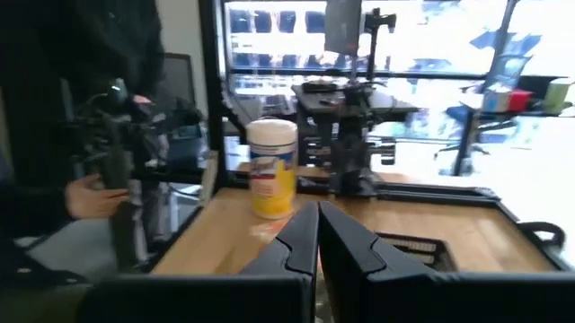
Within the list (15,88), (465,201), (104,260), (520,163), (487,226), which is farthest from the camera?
(520,163)

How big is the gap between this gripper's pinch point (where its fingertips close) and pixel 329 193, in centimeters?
66.4

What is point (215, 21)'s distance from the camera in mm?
652

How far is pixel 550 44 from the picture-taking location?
3.011 meters

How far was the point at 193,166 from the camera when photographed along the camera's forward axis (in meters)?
0.876

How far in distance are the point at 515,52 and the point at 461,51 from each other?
1.759 ft

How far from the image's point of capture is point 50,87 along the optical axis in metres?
2.049

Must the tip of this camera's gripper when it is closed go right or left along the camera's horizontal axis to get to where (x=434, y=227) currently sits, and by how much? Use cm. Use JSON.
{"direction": "right", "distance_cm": 31.0}

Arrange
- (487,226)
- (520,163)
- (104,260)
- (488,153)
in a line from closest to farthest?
1. (487,226)
2. (104,260)
3. (520,163)
4. (488,153)

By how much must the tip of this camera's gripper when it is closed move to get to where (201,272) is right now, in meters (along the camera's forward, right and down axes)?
(0.408, -0.174, 0.180)

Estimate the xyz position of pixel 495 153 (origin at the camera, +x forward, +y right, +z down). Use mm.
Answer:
(3338, 2345, -90)

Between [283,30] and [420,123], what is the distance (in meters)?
1.961

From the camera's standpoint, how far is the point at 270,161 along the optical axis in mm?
616

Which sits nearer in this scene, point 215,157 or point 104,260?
point 215,157

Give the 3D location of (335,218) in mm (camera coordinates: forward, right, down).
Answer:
(88, 13, 17)

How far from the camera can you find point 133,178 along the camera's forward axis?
0.847 metres

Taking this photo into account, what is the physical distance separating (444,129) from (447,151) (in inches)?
10.93

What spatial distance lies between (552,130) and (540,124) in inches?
6.21

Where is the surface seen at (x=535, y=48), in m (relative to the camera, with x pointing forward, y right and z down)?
(3.061, 2.574, -1.202)

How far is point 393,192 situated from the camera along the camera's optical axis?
77.8 cm

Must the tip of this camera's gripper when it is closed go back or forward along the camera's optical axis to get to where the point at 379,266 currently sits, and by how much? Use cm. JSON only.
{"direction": "back", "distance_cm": 4.9}

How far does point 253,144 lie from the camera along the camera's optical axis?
617 mm

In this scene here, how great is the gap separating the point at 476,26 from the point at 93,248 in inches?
157.12

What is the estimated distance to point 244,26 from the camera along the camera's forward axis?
349.0 centimetres

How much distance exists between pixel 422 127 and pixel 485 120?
0.640 metres

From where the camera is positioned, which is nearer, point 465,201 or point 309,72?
point 465,201

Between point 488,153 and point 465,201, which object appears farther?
point 488,153
